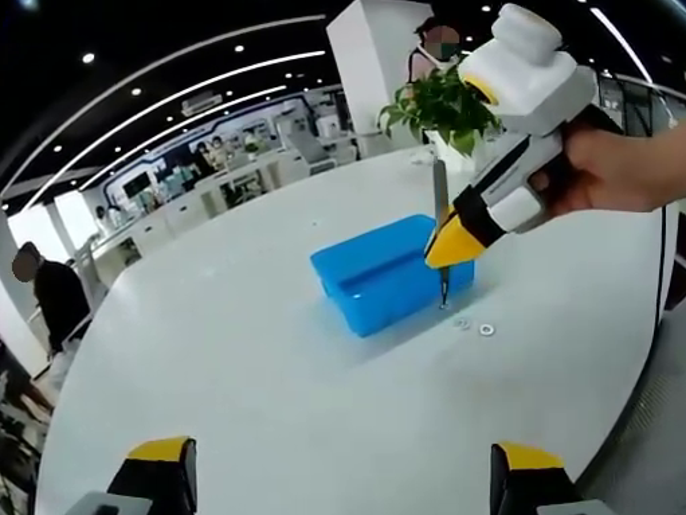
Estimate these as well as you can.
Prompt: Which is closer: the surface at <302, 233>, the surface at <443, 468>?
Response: the surface at <443, 468>

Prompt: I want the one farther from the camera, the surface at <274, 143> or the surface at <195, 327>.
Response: the surface at <274, 143>

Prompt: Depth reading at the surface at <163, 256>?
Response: about 0.816m

